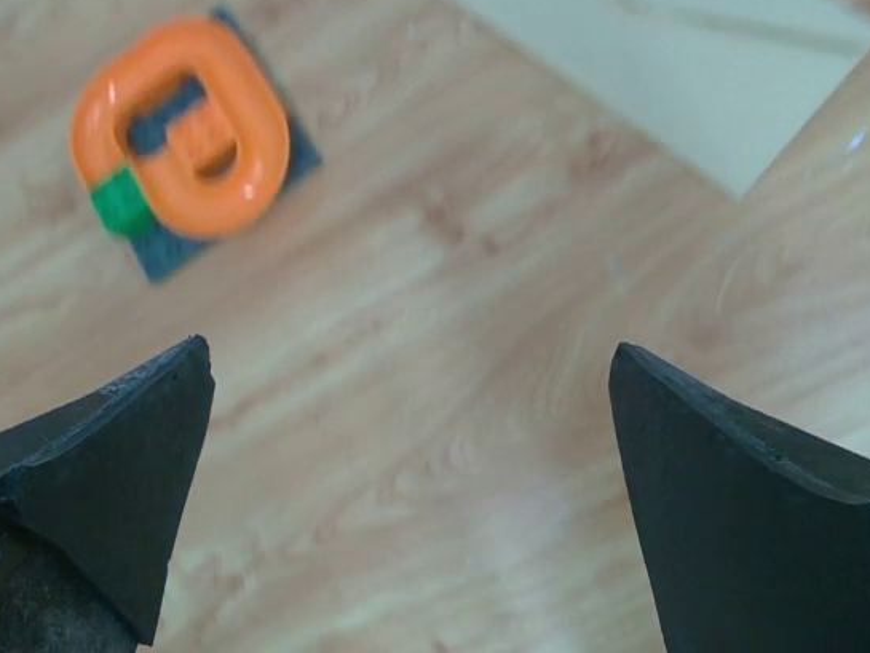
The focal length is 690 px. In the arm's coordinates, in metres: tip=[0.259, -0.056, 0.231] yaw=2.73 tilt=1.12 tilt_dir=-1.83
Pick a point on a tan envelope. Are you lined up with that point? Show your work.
Tan envelope: pixel (703, 42)
Going straight down, the gripper lands at: (533, 393)
Gap right in the picture ≈ 0.094 m
Gap up in the picture ≈ 0.183 m
Picture right, in the arm's axes = (cos(yaw), sin(yaw)) = (cos(2.73), sin(2.73)) = (-0.916, 0.400)
Picture up, in the arm's axes = (-sin(yaw), cos(yaw)) = (-0.400, -0.916)
Move = gap right × picture right + gap up × picture up = 0.094 × (-0.916, 0.400) + 0.183 × (-0.400, -0.916) = (-0.159, -0.130) m
Target = tip + move = (0.259, -0.056) + (-0.159, -0.130) = (0.100, -0.186) m
Length of the move = √((-0.159)² + (-0.130)²) = 0.205 m
Lined up (within 0.02 m)? 0.205 ≥ 0.02, so no
